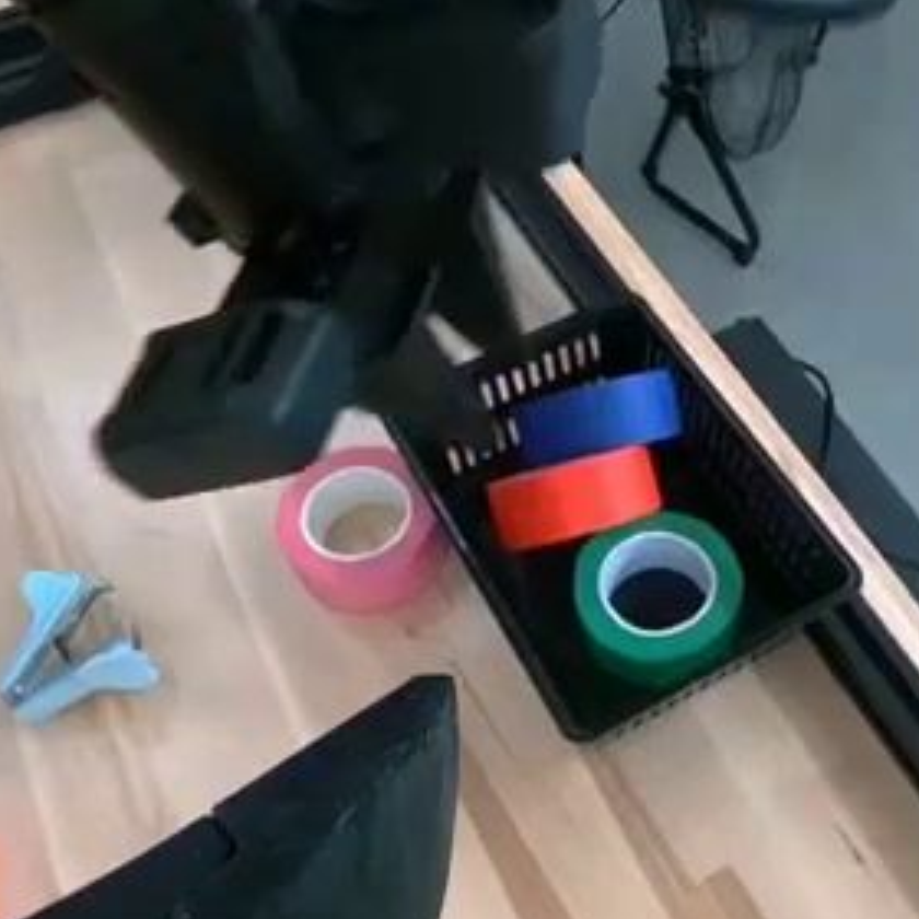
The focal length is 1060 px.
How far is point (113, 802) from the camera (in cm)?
37.6
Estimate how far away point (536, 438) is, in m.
0.388
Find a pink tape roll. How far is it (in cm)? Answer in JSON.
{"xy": [352, 533], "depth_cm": 43.0}
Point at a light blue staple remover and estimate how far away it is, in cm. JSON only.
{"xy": [64, 651], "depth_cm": 39.4}
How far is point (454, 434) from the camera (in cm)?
31.2
